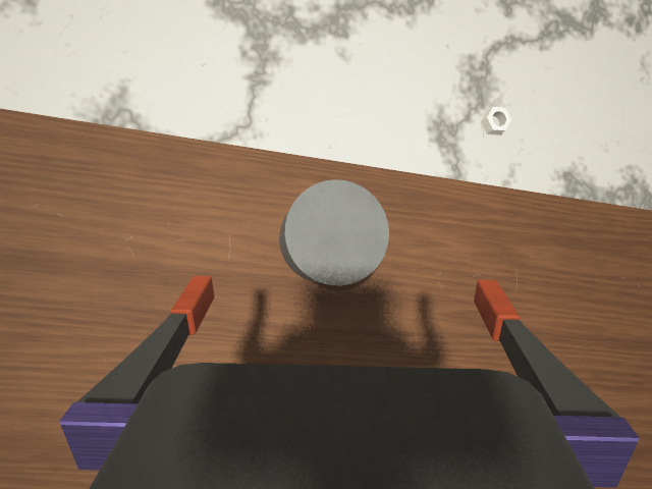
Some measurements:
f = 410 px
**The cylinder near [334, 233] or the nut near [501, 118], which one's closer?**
The cylinder

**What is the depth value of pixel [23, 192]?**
0.238 meters

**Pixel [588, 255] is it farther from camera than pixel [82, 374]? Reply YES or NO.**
YES

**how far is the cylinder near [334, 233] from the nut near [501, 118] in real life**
0.160 meters

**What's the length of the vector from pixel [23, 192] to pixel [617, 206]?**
0.395 meters

